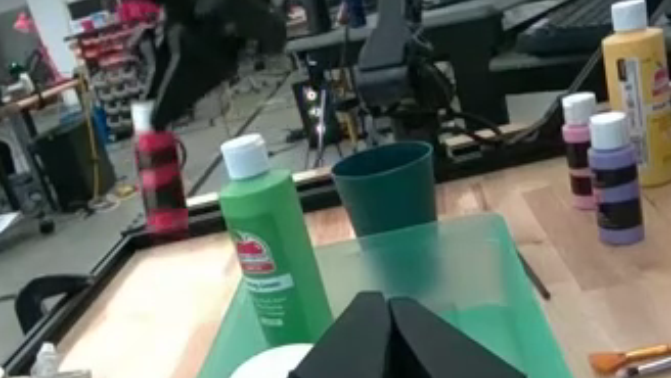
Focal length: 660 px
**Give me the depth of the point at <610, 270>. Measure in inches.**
About 18.6in.

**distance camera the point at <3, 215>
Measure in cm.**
The depth is 367.0cm.

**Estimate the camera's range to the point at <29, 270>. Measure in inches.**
Approximately 117.2in.

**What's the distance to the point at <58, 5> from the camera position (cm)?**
Approximately 444.9cm.

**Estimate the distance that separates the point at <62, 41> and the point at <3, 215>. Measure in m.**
Just about 1.392m.

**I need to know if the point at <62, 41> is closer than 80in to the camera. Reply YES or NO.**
NO

